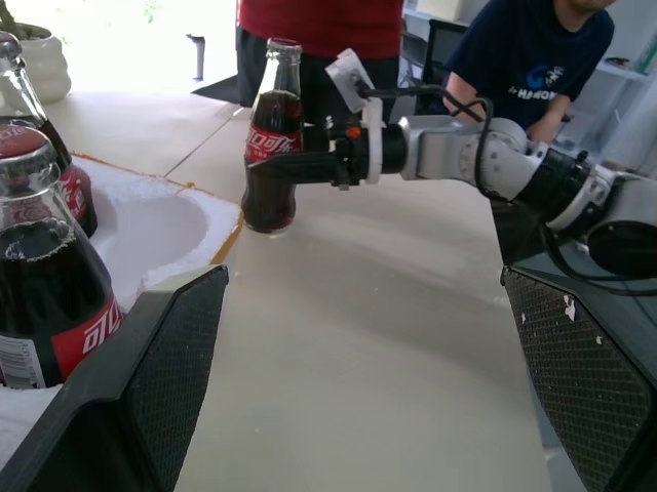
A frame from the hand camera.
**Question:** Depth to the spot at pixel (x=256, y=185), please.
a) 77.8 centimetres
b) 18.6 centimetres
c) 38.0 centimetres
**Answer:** c) 38.0 centimetres

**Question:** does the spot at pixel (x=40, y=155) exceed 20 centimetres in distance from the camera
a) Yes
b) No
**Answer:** b) No

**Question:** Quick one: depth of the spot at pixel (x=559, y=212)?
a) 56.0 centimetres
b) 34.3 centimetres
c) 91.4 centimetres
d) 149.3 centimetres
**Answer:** b) 34.3 centimetres

